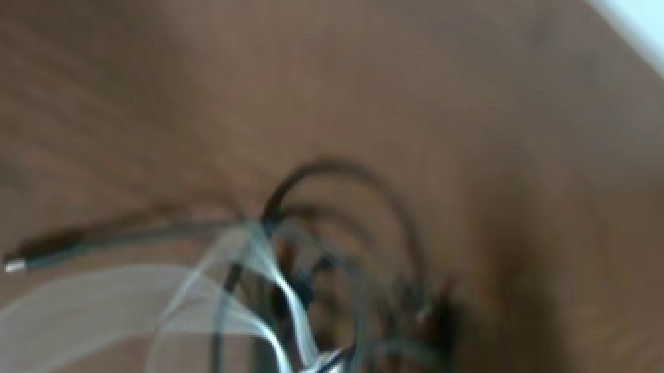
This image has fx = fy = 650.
### How much farther than pixel [189, 114] is pixel [589, 149] from the camera in inches? Tell me briefly.
Roughly 10.5 inches.

### How much farther than pixel [68, 78] is pixel [419, 191] from the camera in inches? Tell me briefly.
Roughly 5.6 inches.

### How much farther than pixel [179, 16] is pixel [506, 356] from the camera in inches? Tell me briefly.
Roughly 5.6 inches.

